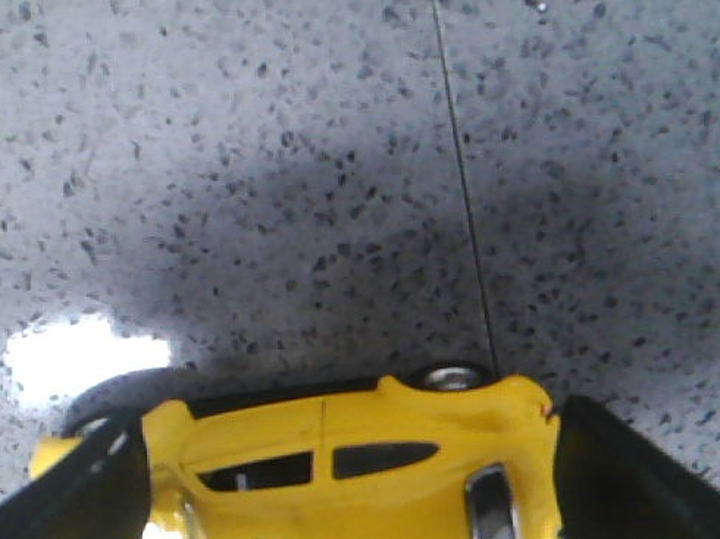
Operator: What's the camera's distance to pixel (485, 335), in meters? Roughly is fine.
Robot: The camera is separated from pixel (485, 335) by 0.15m.
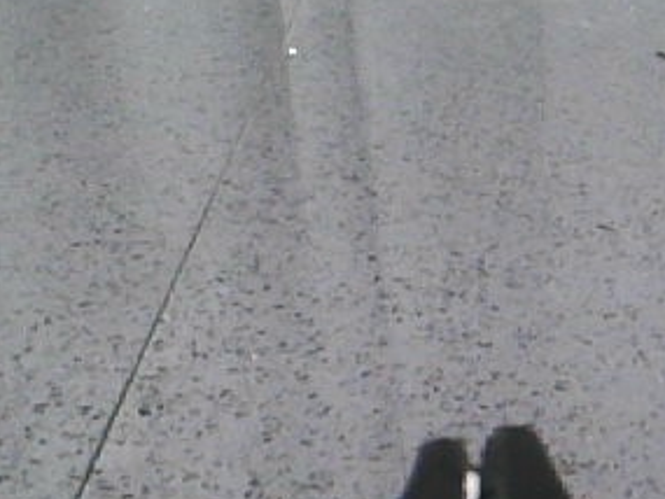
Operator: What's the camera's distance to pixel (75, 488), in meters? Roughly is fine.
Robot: The camera is separated from pixel (75, 488) by 0.25m.
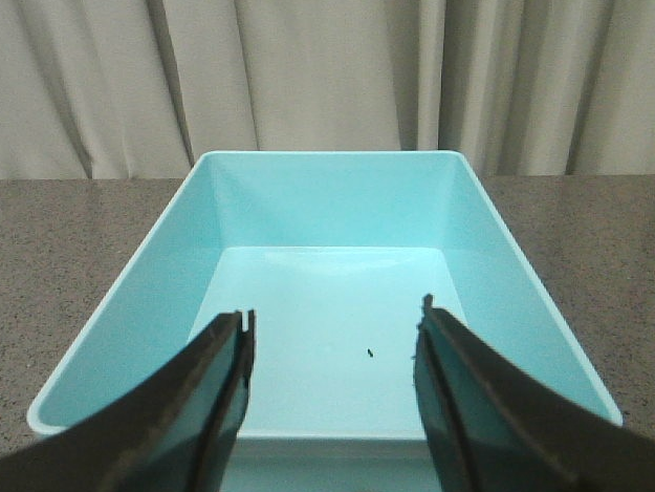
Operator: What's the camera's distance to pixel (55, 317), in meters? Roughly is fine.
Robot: The camera is separated from pixel (55, 317) by 0.43m.
